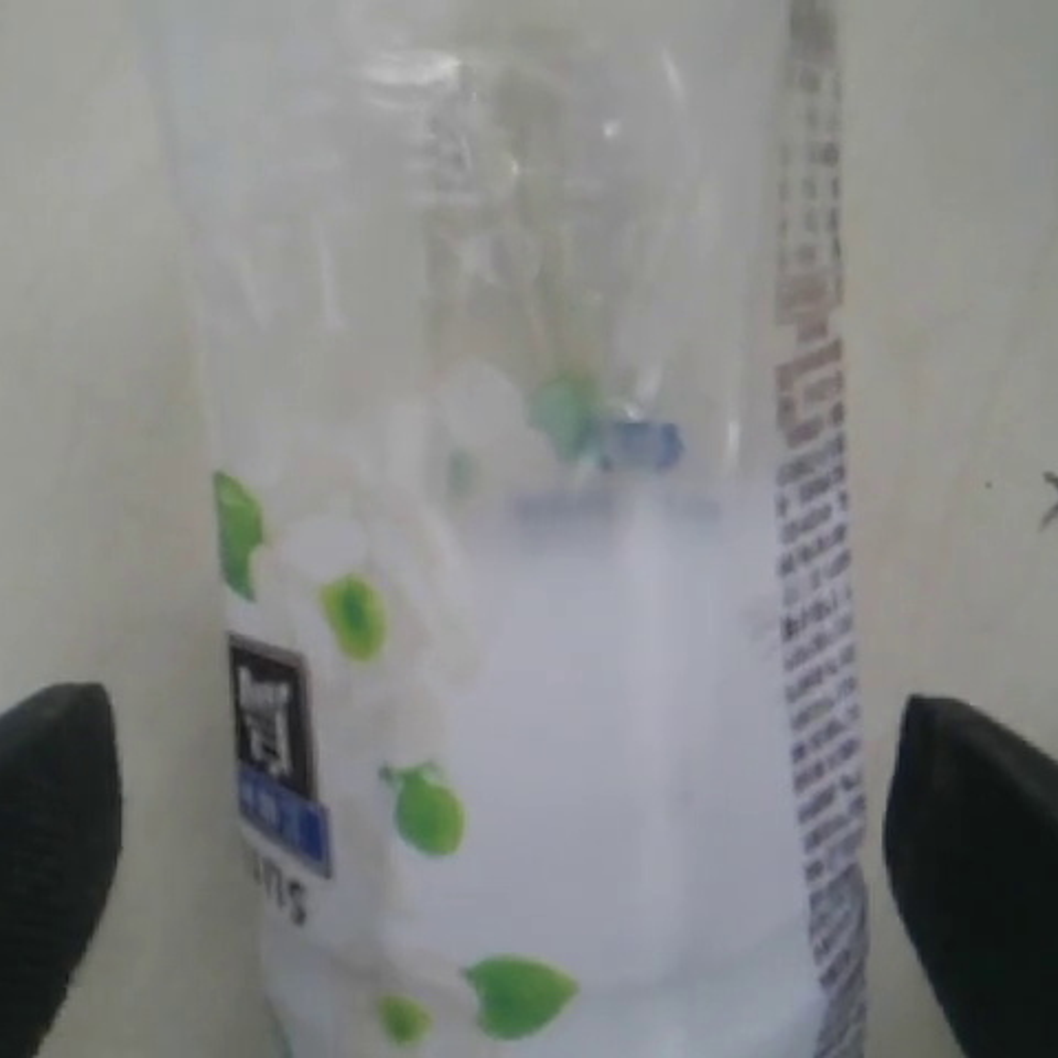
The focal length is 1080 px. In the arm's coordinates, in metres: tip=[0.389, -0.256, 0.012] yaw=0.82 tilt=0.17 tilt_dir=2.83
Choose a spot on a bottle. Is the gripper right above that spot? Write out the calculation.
Bottle: pixel (519, 336)
Where the gripper would land: (522, 768)
Error right in the picture ≈ 0.001 m
Error up in the picture ≈ 0.050 m
Picture right, in the arm's axes = (cos(yaw), sin(yaw)) = (cos(0.82), sin(0.82)) = (0.682, 0.731)
Picture up, in the arm's axes = (-sin(yaw), cos(yaw)) = (-0.731, 0.682)
Move = error right * picture right + error up * picture up = 0.001 * (0.682, 0.731) + 0.050 * (-0.731, 0.682) = (-0.036, 0.035) m
Goal = tip + move = (0.389, -0.256) + (-0.036, 0.035) = (0.353, -0.221) m
Length of the move = sqrt((-0.036)^2 + 0.035^2) = 0.050 m
Lined up (within 0.02 m)? 0.050 >= 0.02, so no
